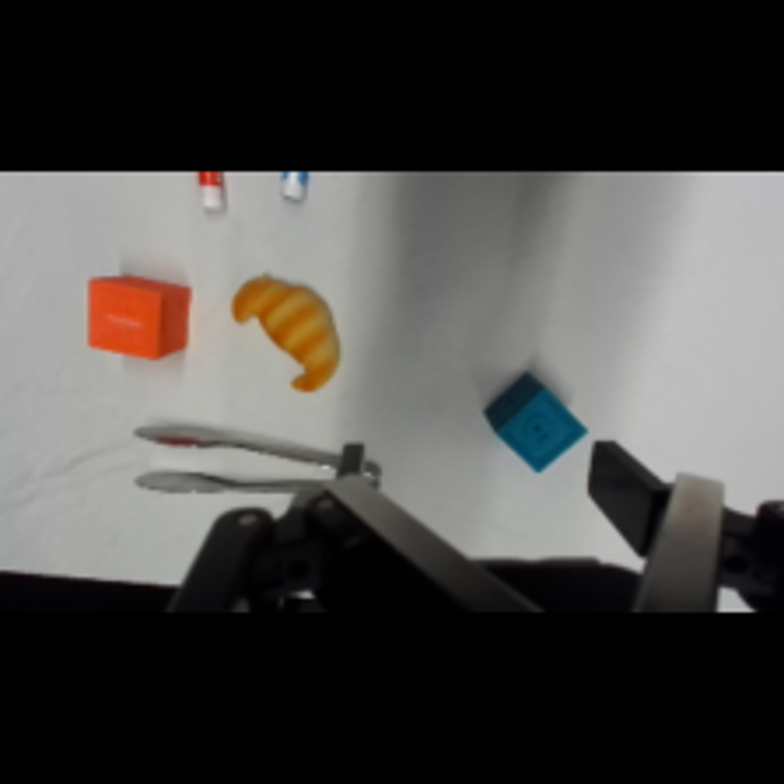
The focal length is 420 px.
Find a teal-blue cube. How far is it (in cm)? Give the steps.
Location: (526, 418)
Edge pixels: (504, 394), (561, 451)
Size in pixels = sqrt((561 - 504)**2 + (451 - 394)**2) = 81 px
Real size ~ 6.7 cm
Depth = focal length * real size / size in pixels = 420 * 6.7 / 81 = 34.7 cm
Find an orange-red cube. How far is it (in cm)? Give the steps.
Location: (134, 316)
Edge pixels: (135, 353), (143, 280)
Size in pixels = sqrt((143 - 135)**2 + (353 - 280)**2) = 73 px
Real size ~ 5.8 cm
Depth = focal length * real size / size in pixels = 420 * 5.8 / 73 = 33.4 cm
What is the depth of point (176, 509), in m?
0.44
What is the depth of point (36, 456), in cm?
42.0
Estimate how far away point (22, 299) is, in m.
0.38
